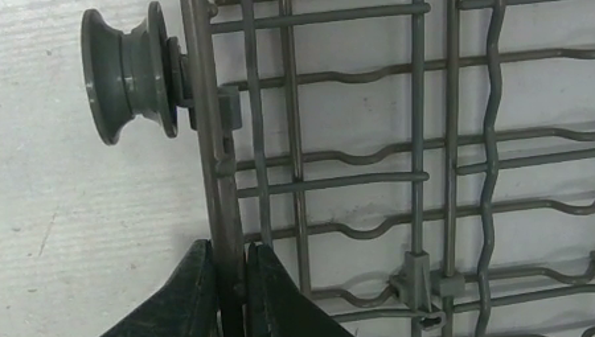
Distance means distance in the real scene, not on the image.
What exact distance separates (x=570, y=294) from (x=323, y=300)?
10.2 cm

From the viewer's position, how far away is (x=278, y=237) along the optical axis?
219 millimetres

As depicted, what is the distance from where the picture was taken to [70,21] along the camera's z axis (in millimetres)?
183

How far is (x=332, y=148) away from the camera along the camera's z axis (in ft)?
0.70

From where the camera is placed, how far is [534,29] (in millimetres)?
212

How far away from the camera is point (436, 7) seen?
20.4 cm

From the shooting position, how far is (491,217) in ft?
0.75

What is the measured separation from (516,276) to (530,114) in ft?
0.22

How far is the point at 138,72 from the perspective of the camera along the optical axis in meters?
0.12

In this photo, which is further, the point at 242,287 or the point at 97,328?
the point at 97,328

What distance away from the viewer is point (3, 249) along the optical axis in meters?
0.20

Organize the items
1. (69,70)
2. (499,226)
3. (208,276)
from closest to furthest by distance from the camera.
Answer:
1. (208,276)
2. (69,70)
3. (499,226)

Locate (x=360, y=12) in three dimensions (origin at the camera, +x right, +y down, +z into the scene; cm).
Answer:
(2.1, -5.3, 19.7)

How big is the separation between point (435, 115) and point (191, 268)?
0.425ft

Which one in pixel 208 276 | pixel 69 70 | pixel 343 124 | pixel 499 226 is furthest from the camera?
pixel 499 226

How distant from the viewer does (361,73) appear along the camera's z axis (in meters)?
0.21

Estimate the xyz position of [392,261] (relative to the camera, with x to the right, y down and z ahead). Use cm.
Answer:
(3.7, 3.7, 23.2)

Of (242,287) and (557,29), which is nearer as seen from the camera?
(242,287)

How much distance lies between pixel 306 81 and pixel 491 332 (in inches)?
5.39

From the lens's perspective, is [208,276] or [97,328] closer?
[208,276]

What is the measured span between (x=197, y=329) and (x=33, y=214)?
13.9 cm

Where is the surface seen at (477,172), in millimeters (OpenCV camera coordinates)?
(67, 2, 224)

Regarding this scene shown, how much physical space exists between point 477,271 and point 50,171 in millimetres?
170
